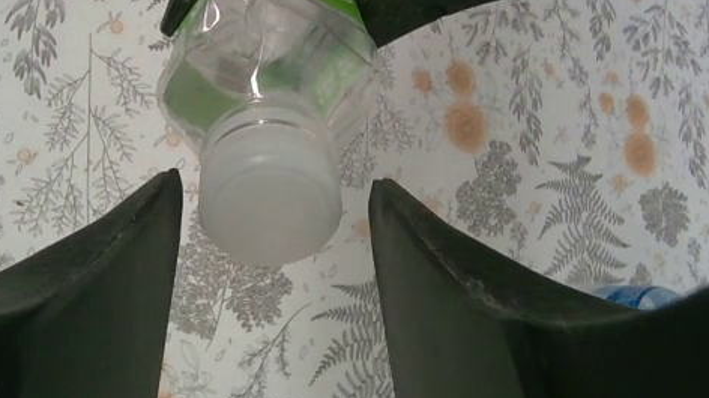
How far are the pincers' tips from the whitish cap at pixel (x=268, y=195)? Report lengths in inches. 0.8 inches away.
